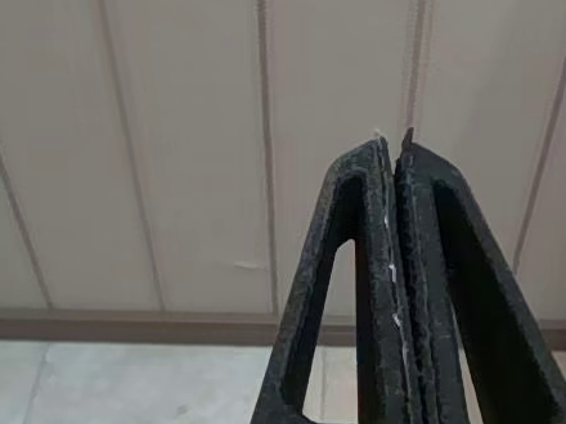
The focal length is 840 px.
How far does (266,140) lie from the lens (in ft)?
2.479

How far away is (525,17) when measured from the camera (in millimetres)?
641

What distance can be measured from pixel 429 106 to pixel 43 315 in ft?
1.667

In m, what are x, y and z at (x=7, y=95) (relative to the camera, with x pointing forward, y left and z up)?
(0.729, 0.234, 0.100)

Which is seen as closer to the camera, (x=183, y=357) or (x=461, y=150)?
(x=461, y=150)

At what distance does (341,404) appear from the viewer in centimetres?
97.4

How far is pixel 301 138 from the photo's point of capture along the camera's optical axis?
0.751 metres

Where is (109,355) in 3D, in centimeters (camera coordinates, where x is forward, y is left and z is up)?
(95.5, 19.1, -15.9)

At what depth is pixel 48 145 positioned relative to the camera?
2.531ft

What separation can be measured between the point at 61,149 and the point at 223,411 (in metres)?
0.331

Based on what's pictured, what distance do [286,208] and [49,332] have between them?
33.9 centimetres

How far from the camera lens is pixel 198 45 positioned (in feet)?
2.237

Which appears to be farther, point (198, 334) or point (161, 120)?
point (198, 334)

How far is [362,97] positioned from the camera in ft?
2.334

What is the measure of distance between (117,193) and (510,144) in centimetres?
36.8

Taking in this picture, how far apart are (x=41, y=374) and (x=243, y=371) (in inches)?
8.68

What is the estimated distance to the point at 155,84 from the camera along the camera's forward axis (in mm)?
714

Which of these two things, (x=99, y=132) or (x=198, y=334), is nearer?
(x=99, y=132)

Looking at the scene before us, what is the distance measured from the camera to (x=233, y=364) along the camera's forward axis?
948 mm

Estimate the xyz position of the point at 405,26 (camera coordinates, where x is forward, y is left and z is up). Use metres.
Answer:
(0.655, -0.097, 0.146)

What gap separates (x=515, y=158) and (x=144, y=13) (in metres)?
0.347
